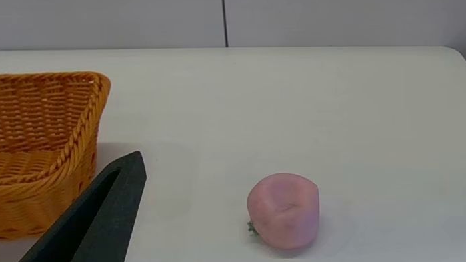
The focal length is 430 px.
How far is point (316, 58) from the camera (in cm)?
67.0
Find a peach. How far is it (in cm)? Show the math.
Position in the image: (284, 194)
Endpoints: (283, 173), (283, 249)
Size in the image = 249 - 173 = 76 px
Physical size: about 6.3 cm
Distance = focal length * physical size / size in the image = 430 * 6.3 / 76 = 35.6 cm
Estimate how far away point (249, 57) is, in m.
0.684
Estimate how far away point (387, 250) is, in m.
0.365
